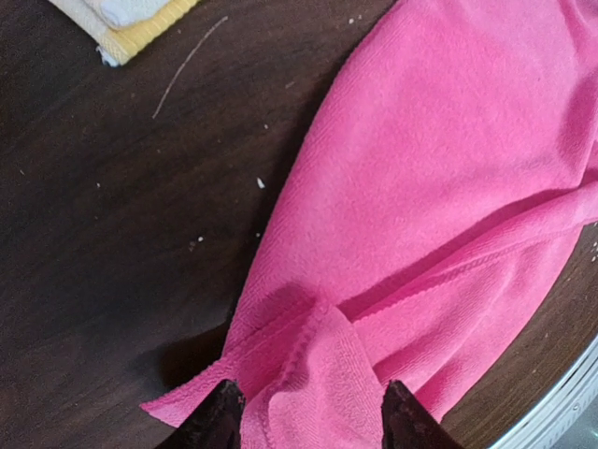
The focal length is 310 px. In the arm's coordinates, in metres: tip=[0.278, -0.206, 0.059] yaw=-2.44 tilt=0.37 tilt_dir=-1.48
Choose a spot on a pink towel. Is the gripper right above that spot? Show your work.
Pink towel: pixel (439, 196)
Where the gripper would land: (294, 355)
Offset right in the image ~ 0.074 m
Offset up in the image ~ 0.064 m
Image right, in the arm's axes = (cos(yaw), sin(yaw)) = (cos(-2.44), sin(-2.44)) = (-0.764, -0.645)
Image up, in the arm's axes = (-sin(yaw), cos(yaw)) = (0.645, -0.764)
Move = offset right * image right + offset up * image up = 0.074 * (-0.764, -0.645) + 0.064 * (0.645, -0.764) = (-0.015, -0.097) m
Goal = tip + move = (0.278, -0.206) + (-0.015, -0.097) = (0.263, -0.303) m
Length of the move = sqrt((-0.015)**2 + (-0.097)**2) = 0.098 m
Lined up (within 0.02 m)? 0.098 >= 0.02, so no
